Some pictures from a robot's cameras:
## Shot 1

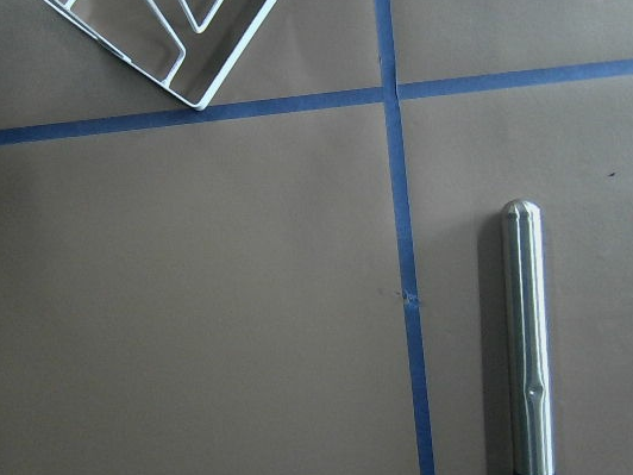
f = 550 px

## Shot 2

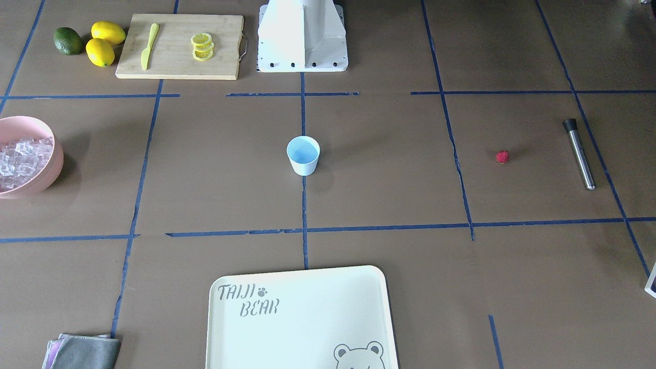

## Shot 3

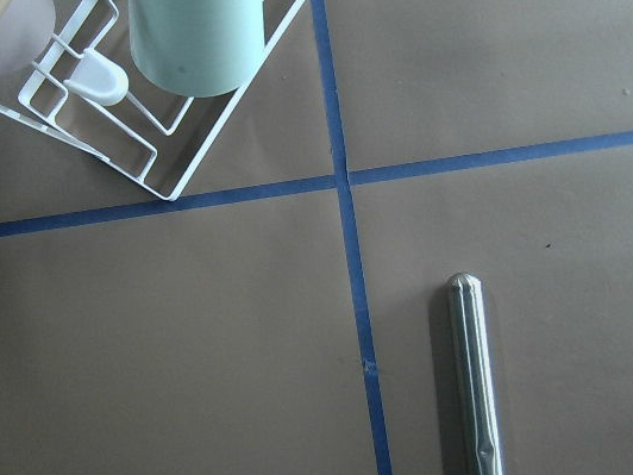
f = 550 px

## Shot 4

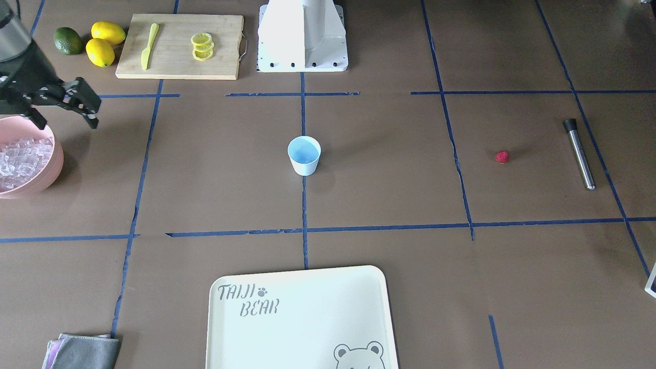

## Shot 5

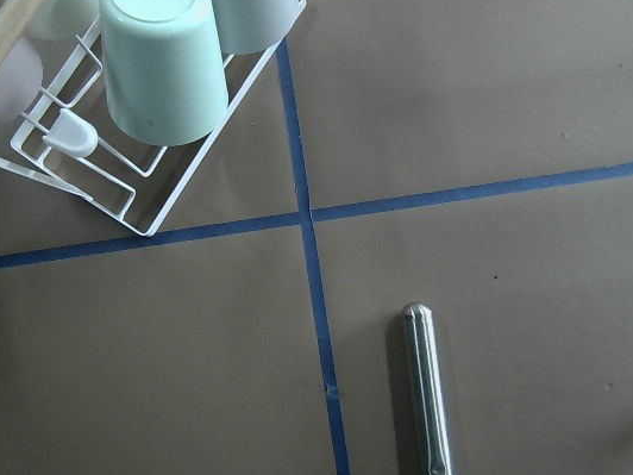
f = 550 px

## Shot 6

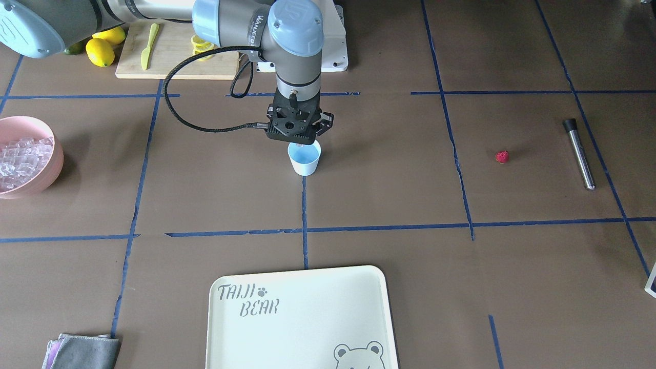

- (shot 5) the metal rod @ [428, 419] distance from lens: 40cm
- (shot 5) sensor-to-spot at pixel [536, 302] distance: 42cm
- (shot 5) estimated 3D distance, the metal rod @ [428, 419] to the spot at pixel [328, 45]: 29cm
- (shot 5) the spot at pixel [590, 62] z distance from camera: 44cm
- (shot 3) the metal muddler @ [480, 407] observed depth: 37cm
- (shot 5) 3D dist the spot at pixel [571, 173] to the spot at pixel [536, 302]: 10cm
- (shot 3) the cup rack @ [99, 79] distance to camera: 24cm
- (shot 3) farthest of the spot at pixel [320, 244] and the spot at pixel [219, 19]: the spot at pixel [320, 244]
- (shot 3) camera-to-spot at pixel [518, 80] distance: 40cm
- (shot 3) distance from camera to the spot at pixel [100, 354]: 39cm
